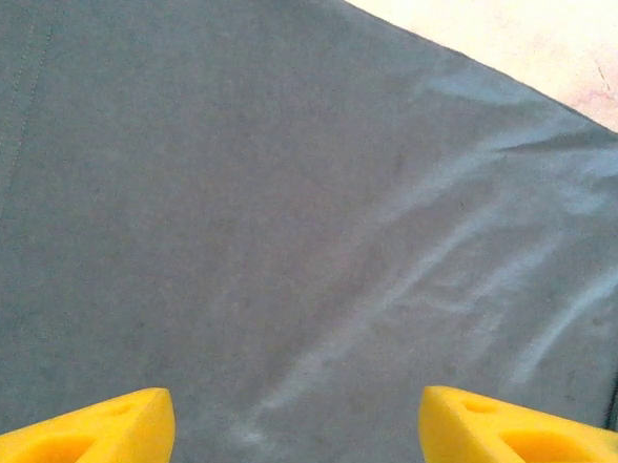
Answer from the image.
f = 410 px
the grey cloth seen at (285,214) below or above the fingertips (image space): above
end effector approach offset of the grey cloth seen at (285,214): 4.9 inches
